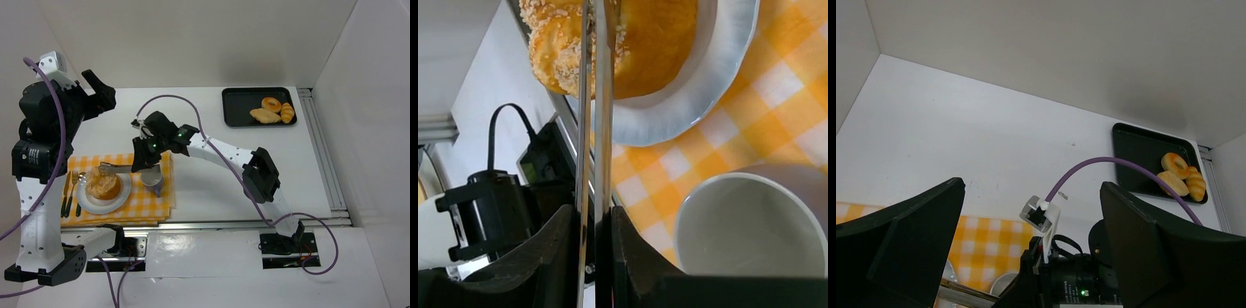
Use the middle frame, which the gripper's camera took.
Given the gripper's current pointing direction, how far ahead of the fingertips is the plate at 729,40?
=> about 13.3 centimetres
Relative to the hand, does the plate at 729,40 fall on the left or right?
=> right
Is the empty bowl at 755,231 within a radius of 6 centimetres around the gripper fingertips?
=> no
